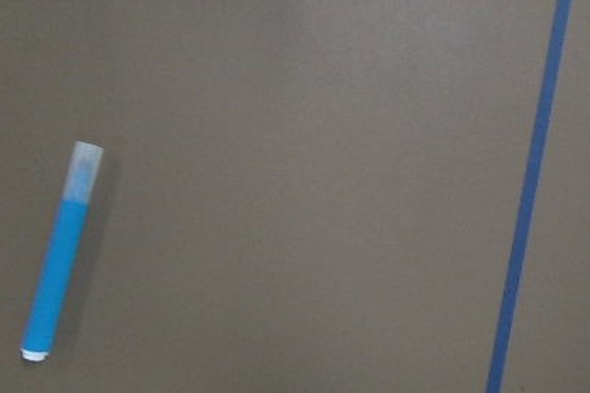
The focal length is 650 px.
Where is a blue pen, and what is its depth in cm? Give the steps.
Position in the image: (85, 161)
Edges: (32, 361), (89, 143)
Span in the image = sqrt((89 - 32)^2 + (361 - 143)^2) = 225 px
Actual span ≈ 13.3 cm
Depth = focal length * actual span / span in the image = 650 * 13.3 / 225 = 38.4 cm
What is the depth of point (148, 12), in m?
0.40
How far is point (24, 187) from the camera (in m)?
0.39
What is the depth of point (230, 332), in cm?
41.4
